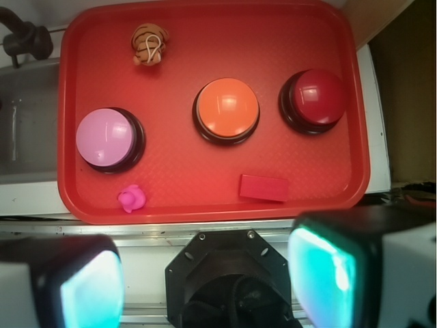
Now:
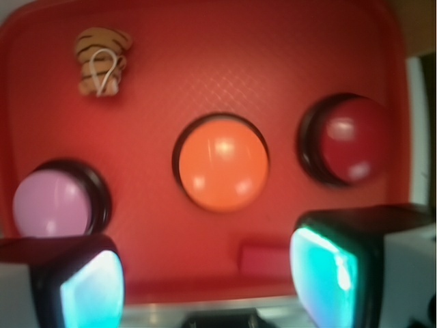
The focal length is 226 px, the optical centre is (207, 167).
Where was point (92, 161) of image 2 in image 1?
[135, 111]
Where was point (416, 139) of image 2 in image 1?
[369, 106]
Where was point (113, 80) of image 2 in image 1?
[158, 53]
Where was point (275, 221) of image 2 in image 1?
[266, 159]
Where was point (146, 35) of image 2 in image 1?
[179, 33]
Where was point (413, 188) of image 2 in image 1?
[371, 142]
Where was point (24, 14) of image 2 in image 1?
[95, 13]
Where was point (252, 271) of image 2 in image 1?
[249, 196]
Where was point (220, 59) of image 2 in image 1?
[228, 49]
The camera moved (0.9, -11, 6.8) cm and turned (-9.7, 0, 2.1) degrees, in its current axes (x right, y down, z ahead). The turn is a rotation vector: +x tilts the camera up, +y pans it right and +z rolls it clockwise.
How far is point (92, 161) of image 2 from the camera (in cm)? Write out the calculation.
Match in image 1: (135, 111)
Lens distortion: small
Corrected for the turn = (135, 111) rotated by (9.7, 0, -2.1) degrees = (128, 71)
Disparity in y = 71 - 161 = -90 px
Pixels from centre = 71 - 167 = -96 px
Depth = (focal length · move down - pixels from centre · move ahead) / disparity = (226 · (-11) - (-96) · 6.8) / (-90) = (-2486 - (-652.8)) / (-90) = -1833.2 / (-90) = 20.4 cm
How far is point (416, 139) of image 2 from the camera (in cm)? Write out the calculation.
Match in image 1: (369, 106)
Lens distortion: too large to triangulate
Depth ≈ 20.2 cm
